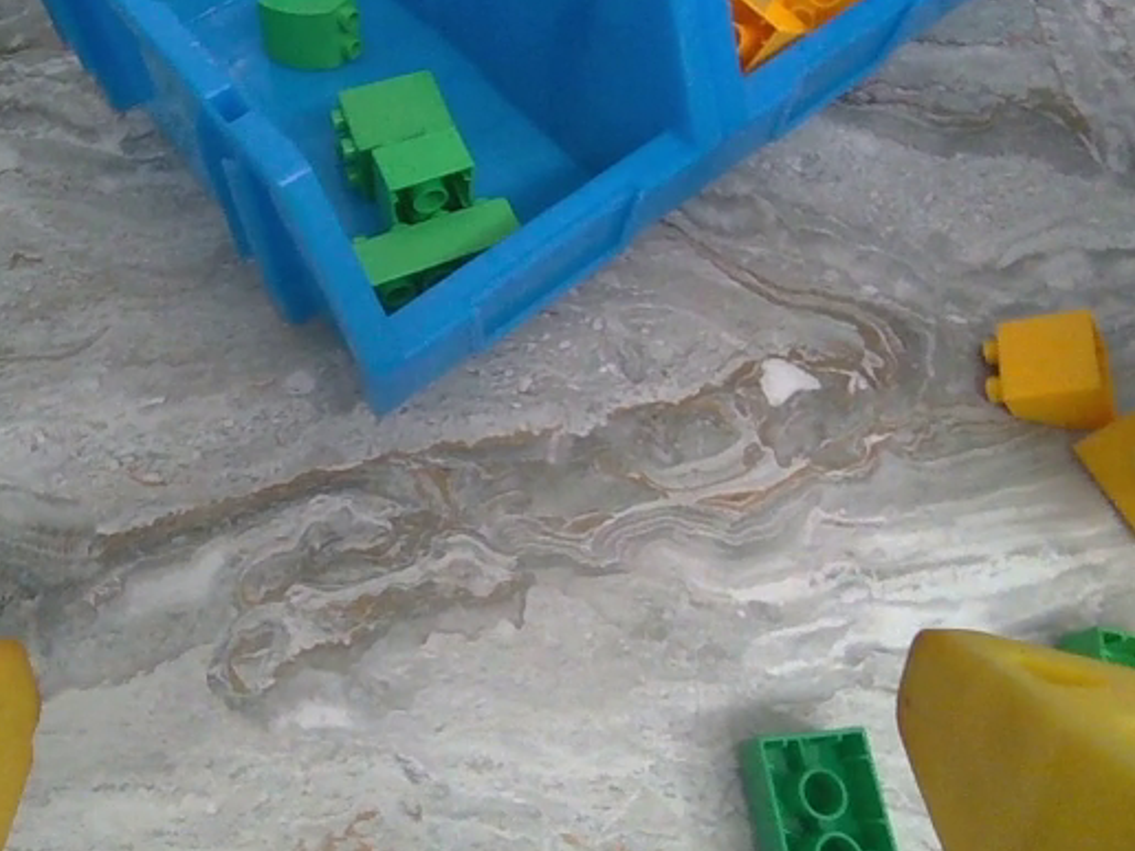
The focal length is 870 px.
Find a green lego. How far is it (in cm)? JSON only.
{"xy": [823, 832], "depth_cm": 23.3}
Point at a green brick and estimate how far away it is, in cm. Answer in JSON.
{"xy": [408, 258], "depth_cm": 30.2}
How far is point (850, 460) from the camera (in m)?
0.31
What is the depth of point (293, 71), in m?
0.39
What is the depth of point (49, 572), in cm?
28.6
